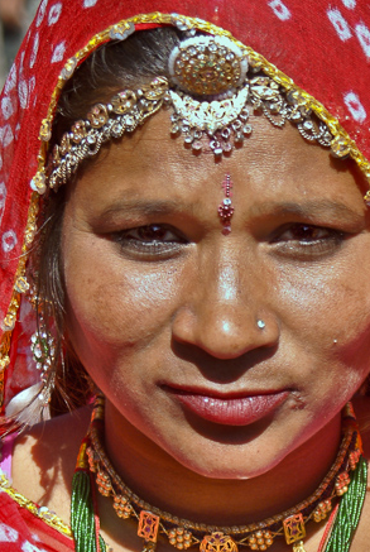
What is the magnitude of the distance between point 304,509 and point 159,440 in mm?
374

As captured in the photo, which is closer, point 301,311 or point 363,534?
point 301,311

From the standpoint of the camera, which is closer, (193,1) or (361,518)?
(193,1)

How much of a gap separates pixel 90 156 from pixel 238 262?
0.97 feet

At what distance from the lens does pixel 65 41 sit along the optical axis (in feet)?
5.86

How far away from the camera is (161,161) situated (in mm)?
1681

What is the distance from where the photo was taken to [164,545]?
201cm

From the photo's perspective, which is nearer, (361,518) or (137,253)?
(137,253)

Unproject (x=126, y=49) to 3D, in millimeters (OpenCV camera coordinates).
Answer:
(-85, -333, 1740)

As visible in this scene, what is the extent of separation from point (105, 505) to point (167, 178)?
703 millimetres

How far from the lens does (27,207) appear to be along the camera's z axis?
73.5 inches

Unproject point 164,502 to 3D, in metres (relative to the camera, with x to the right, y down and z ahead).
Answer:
(-0.04, 0.39, 2.00)

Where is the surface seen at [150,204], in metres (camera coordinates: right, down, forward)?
(-0.05, -0.10, 1.68)

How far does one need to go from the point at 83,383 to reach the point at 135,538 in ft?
1.07

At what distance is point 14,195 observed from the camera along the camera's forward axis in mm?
1889

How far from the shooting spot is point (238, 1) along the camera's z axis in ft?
5.53

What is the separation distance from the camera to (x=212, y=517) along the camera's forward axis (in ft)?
6.49

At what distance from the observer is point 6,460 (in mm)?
2147

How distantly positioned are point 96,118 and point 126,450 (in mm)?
610

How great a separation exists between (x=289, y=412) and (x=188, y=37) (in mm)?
567

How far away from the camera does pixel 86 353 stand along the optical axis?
1.84m
